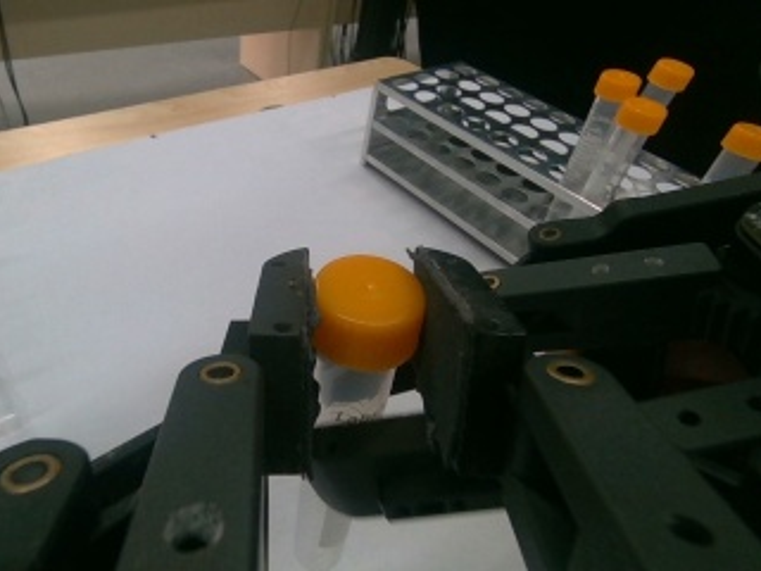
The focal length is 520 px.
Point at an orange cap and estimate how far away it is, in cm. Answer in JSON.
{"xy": [369, 293], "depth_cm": 9.4}
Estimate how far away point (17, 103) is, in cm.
144.7
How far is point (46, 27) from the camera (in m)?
1.314
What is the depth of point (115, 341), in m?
0.276
